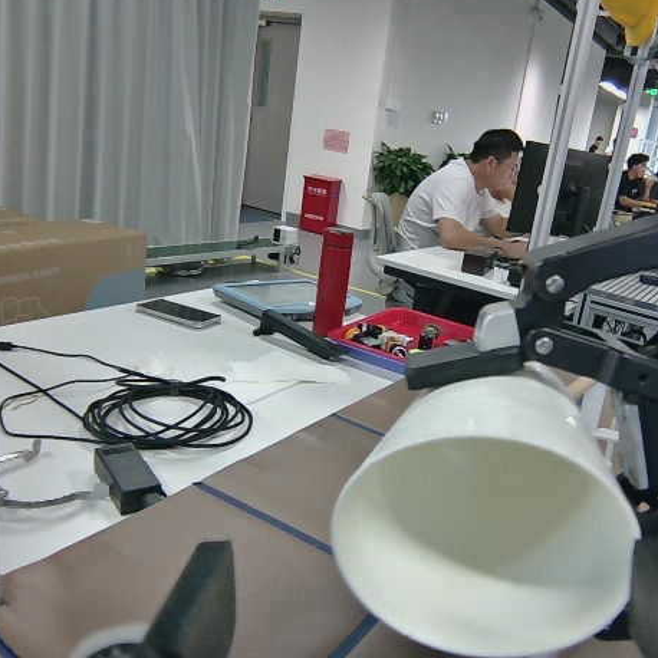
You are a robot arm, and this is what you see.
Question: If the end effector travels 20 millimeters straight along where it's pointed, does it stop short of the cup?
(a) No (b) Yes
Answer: b

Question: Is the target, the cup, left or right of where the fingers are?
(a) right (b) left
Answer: a

